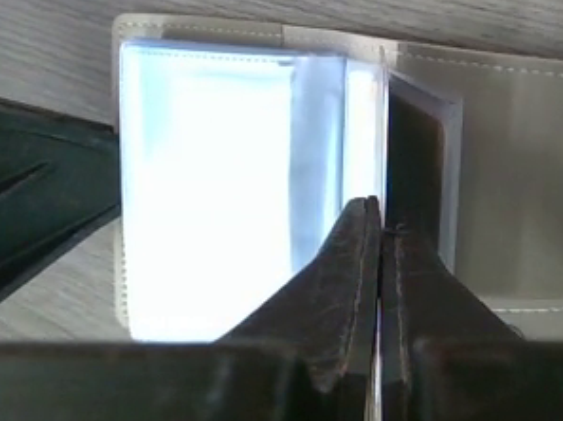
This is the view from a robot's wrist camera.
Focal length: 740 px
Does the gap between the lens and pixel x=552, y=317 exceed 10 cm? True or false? true
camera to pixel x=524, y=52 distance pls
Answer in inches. 6.6 in
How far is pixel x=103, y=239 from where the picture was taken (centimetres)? 28.0 cm
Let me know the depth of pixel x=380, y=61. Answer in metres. 0.190 m
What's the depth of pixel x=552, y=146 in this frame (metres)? 0.167 m
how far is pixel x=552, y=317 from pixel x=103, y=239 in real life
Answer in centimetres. 17.1 cm
